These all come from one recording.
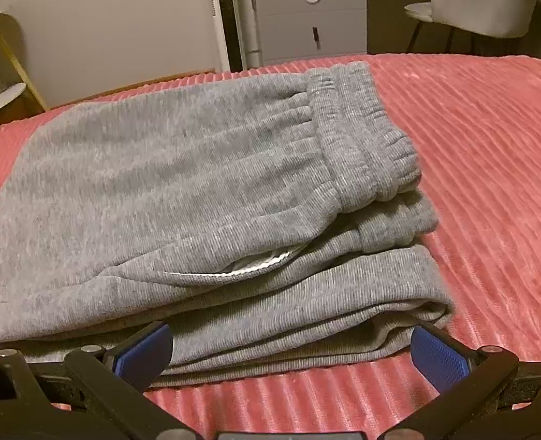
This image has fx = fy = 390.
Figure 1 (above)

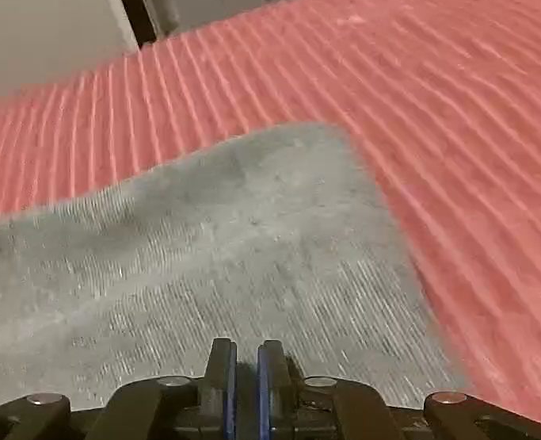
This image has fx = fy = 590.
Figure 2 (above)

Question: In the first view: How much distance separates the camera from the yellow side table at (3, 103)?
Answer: 150.6cm

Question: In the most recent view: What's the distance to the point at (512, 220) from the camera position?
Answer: 21.4cm

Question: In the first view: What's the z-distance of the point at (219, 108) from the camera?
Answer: 29.1cm

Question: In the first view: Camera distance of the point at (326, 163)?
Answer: 21.8cm

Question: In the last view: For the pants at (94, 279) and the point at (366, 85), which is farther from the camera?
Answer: the point at (366, 85)

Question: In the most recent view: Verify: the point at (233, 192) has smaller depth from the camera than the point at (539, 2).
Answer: yes

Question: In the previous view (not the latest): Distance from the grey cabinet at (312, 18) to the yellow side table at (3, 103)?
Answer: 149.4cm

